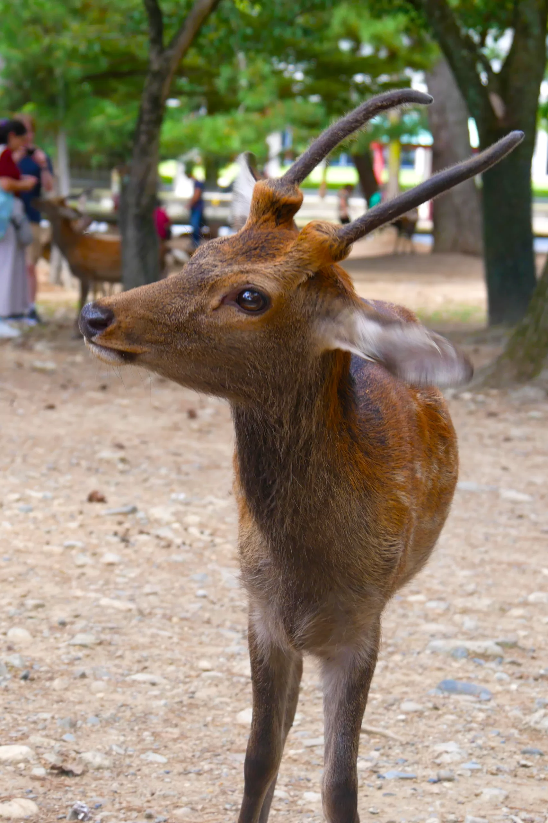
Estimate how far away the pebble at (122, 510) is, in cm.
571.9
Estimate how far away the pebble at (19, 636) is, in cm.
418.4
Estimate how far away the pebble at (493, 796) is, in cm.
336.1
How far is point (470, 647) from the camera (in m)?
4.44
